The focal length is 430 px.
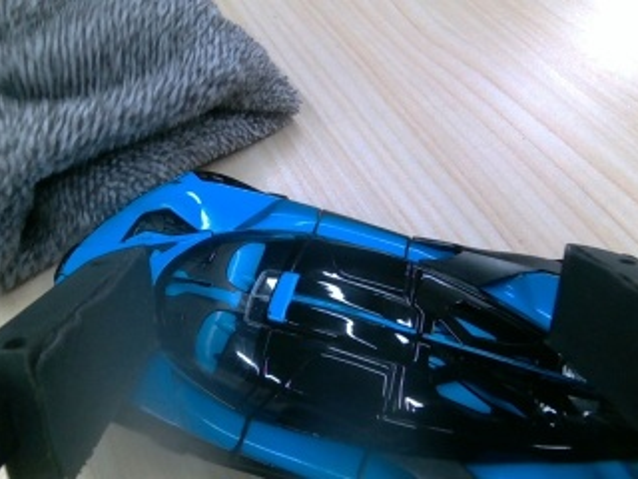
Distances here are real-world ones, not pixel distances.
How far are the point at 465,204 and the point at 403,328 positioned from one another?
0.074 metres

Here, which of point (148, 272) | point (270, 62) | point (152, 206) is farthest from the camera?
point (270, 62)

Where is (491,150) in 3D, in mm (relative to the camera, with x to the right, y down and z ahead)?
(65, -33, 163)

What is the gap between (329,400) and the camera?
0.086m

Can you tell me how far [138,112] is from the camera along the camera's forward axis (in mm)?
125

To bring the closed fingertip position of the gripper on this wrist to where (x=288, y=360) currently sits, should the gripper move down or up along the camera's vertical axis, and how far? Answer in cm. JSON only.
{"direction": "down", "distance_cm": 1.8}

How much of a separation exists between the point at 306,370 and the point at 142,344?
0.032 metres

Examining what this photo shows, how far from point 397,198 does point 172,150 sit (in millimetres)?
77

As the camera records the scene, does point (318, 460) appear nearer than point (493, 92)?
Yes

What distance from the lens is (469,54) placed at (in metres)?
0.191

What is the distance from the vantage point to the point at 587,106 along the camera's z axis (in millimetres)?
178

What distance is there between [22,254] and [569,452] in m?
0.143

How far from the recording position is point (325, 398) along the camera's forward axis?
0.086 metres

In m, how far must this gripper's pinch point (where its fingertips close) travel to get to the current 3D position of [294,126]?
0.073

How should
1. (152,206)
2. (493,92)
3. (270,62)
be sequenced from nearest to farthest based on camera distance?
(152,206), (270,62), (493,92)

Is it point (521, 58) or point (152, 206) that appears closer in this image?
point (152, 206)

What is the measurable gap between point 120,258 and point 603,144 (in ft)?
0.577

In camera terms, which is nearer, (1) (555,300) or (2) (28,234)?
(1) (555,300)

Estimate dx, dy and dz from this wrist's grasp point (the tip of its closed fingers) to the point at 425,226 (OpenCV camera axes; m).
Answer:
(0.028, -0.011, 0.031)

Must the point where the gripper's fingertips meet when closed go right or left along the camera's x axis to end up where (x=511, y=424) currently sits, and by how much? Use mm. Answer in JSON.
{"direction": "right", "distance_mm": 30}

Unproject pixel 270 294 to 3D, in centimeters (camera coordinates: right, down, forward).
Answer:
(-1.1, 1.2, 9.5)

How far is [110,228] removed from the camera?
0.106 m

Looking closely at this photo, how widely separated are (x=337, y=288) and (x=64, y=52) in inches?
4.09

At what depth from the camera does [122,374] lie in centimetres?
7.1

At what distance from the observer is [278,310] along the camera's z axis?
0.093 m

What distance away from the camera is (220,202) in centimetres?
11.4

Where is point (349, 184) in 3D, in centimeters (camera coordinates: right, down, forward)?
(1.1, -1.9, 15.1)
